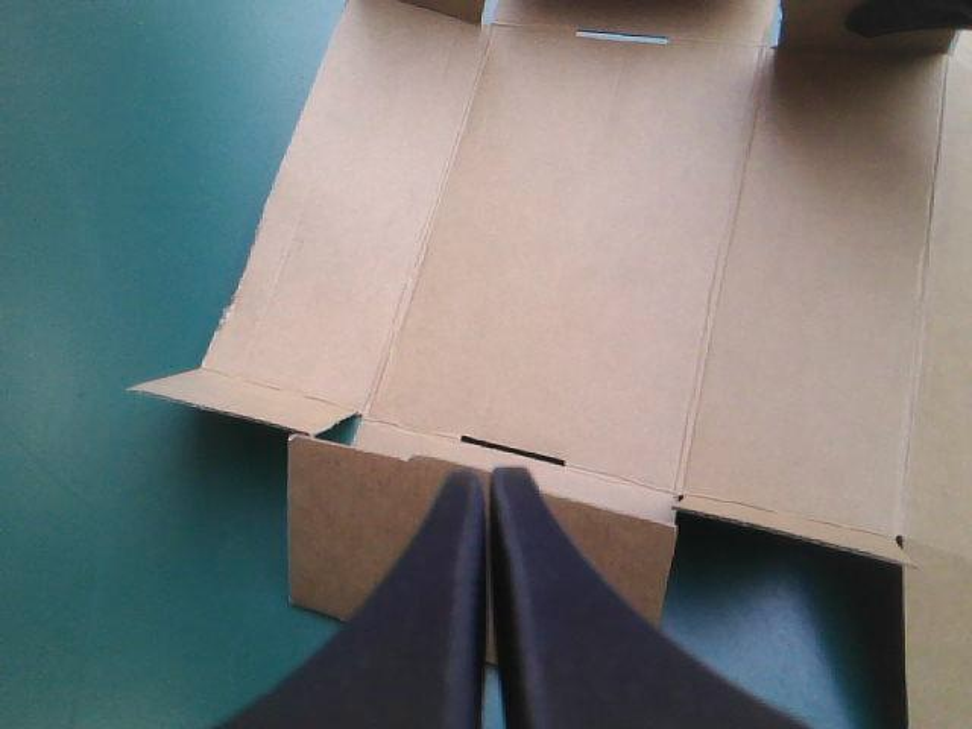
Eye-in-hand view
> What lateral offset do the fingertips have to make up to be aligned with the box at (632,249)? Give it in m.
0.084 m to the right.
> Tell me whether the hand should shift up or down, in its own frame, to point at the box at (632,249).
Down.
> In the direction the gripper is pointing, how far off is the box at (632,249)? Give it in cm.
29.7 cm.
